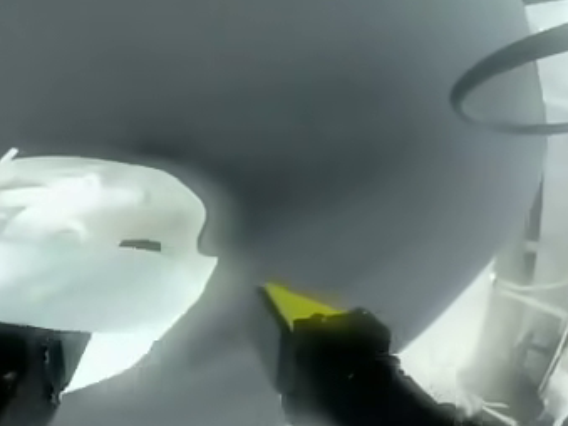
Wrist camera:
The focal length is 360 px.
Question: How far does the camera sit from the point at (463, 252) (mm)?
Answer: approx. 363 millimetres

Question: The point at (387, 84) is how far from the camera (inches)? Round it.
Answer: approx. 10 inches

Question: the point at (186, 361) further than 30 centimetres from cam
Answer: nope

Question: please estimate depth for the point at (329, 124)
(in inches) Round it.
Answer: approx. 9 inches

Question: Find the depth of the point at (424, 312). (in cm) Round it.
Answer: approx. 34 centimetres

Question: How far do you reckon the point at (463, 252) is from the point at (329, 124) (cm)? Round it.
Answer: approx. 25 centimetres

